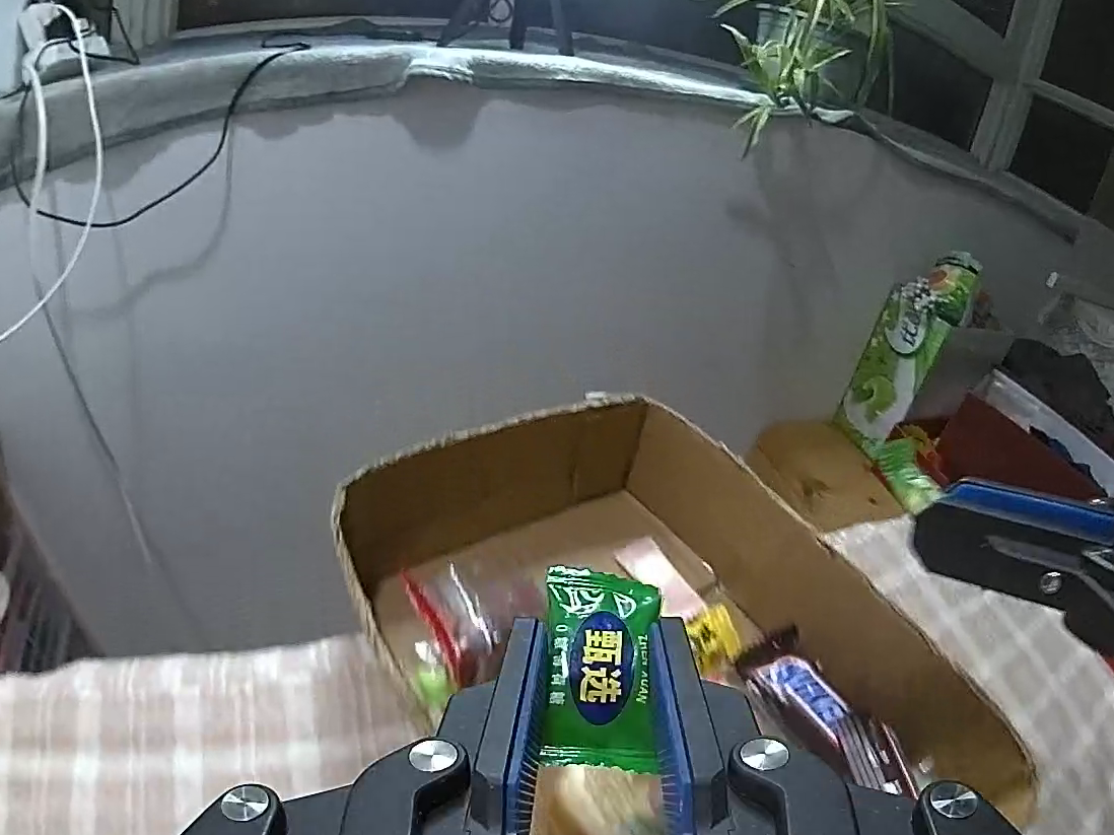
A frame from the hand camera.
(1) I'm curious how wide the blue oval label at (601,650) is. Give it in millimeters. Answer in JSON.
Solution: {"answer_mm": 12}
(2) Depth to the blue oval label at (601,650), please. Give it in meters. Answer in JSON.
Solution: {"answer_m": 0.109}
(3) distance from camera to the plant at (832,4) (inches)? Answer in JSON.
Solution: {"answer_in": 17.4}
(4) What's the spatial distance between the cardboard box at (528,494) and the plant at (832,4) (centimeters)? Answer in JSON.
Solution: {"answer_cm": 55.0}
